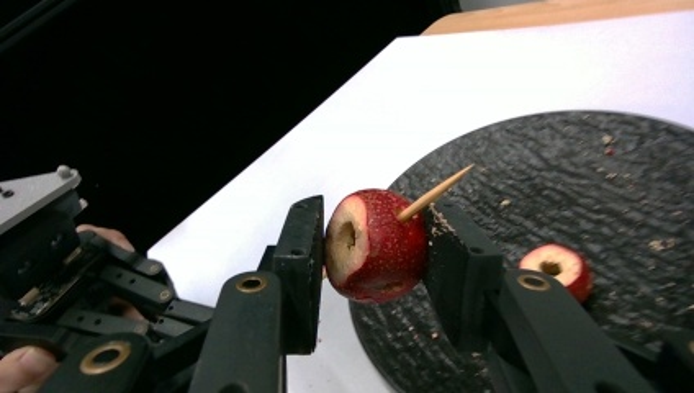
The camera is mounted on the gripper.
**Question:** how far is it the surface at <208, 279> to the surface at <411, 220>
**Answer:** roughly 345mm

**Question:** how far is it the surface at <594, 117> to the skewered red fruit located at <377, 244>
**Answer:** roughly 213mm

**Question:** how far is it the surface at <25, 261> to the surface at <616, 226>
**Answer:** roughly 300mm

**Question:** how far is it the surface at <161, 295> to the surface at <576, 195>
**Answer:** roughly 243mm

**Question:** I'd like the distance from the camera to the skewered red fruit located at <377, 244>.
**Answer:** roughly 84mm

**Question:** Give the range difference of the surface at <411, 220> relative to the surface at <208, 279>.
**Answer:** roughly -292mm

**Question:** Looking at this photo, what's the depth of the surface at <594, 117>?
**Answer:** roughly 223mm

